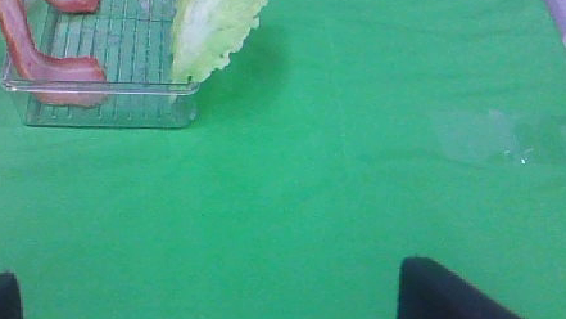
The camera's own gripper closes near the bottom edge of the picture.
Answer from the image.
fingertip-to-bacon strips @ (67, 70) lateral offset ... Left by 9 cm.
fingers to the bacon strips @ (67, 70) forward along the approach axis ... 36 cm.
